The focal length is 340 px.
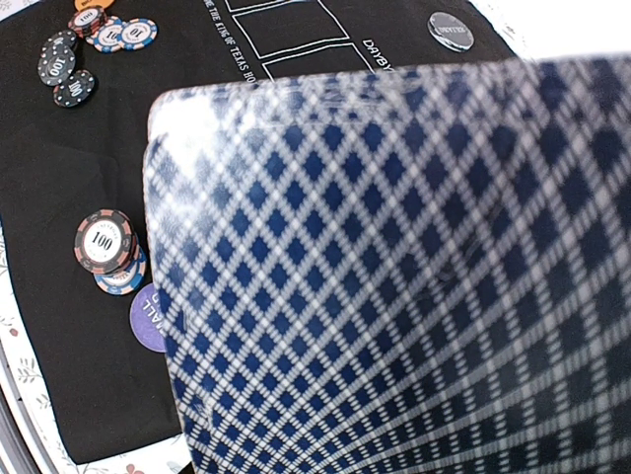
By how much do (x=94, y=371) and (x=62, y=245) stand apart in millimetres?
91

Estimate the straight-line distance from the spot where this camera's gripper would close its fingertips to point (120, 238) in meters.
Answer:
0.152

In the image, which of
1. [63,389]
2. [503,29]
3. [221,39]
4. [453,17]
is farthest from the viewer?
[503,29]

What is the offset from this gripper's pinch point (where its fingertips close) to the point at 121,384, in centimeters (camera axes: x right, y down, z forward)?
(-12.9, 4.5, 8.5)

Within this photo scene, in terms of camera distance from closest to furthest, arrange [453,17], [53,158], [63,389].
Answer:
[63,389]
[53,158]
[453,17]

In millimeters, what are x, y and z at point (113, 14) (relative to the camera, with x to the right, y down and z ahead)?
(-207, -224, 247)

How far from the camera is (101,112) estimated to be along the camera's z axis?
0.729 ft

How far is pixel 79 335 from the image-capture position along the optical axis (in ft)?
0.594

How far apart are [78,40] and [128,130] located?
13.8cm

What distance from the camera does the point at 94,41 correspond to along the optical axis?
230 mm

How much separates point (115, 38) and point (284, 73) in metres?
0.169

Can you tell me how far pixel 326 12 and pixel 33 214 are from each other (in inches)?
12.89

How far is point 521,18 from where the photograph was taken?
378mm

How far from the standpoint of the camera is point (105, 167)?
0.214 meters

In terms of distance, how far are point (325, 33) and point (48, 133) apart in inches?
10.53

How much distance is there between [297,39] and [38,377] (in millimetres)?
353

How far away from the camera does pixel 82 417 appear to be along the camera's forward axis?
0.164 metres

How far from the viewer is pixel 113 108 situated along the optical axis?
0.225 metres

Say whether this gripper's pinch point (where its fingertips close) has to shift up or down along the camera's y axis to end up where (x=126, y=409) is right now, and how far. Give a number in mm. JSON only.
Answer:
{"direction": "down", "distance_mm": 61}

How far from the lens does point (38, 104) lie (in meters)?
0.210

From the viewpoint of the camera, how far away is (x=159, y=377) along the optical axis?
0.185 meters

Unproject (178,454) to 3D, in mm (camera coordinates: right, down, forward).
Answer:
(-93, 147, 179)

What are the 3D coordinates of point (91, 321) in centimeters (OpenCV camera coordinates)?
(-15.2, 5.8, 18.6)

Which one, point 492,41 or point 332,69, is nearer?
point 332,69

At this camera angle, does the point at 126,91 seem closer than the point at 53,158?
No

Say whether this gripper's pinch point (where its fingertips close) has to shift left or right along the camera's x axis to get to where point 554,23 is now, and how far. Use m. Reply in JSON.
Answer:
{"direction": "right", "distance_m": 0.342}

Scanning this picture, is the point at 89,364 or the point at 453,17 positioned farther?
the point at 453,17
